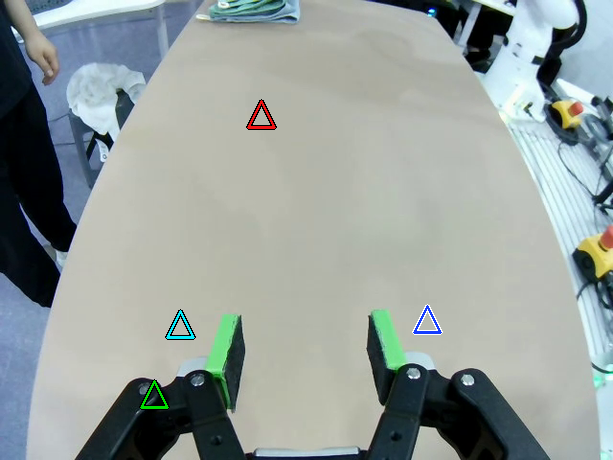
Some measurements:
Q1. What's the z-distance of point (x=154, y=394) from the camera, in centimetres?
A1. 9.0 centimeters

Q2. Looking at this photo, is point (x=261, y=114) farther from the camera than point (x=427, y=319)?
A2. Yes

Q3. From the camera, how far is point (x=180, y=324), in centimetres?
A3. 28.7 centimeters

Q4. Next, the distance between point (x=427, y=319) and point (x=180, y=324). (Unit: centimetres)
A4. 22.9 centimeters

